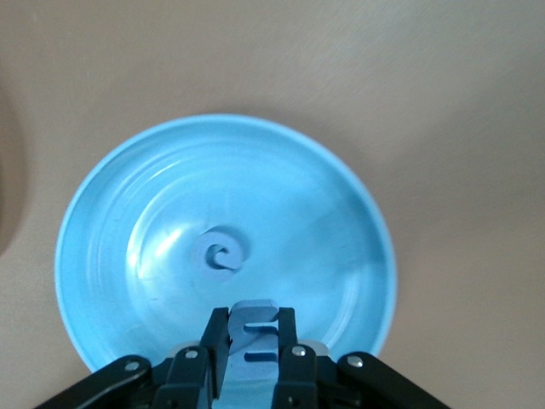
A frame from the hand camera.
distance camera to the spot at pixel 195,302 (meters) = 0.209
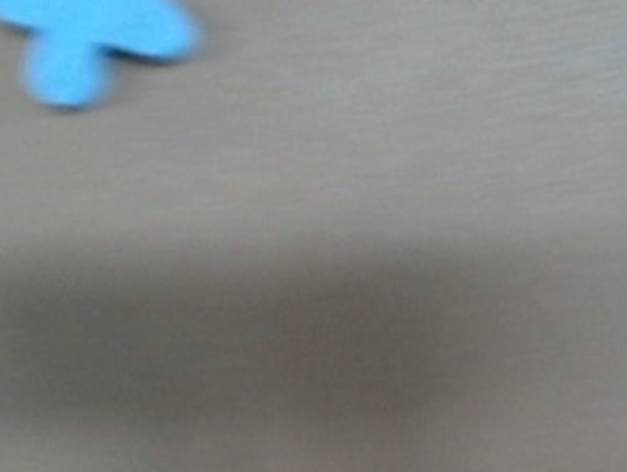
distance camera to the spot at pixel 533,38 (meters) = 0.144
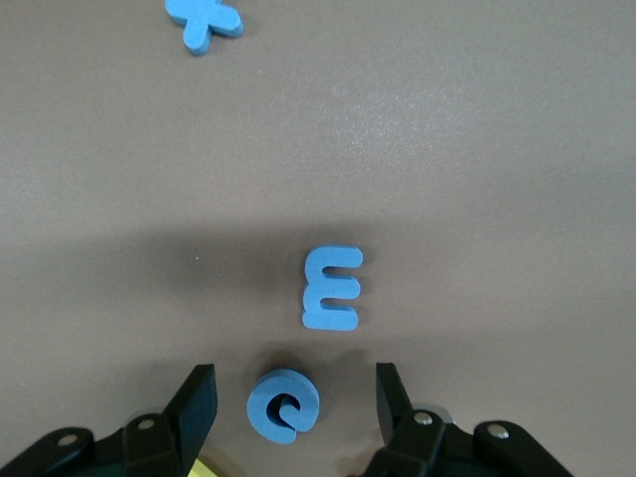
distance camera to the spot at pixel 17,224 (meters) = 0.167
